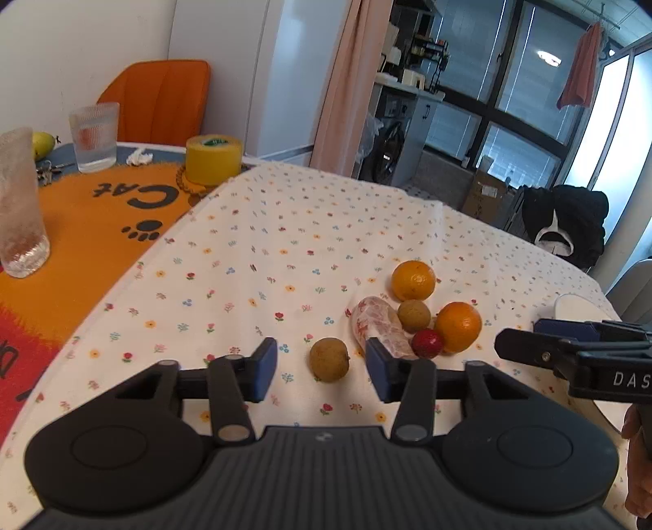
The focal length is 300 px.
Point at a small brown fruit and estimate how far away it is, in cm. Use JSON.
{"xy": [414, 315], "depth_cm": 22.6}
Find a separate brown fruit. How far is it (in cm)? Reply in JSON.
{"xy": [329, 359], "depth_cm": 17.9}
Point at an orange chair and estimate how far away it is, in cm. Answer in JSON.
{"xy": [159, 102], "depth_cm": 76.5}
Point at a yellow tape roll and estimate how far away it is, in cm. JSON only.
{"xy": [214, 159], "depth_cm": 34.8}
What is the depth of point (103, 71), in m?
0.655
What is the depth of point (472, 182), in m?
2.199
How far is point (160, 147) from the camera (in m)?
0.445
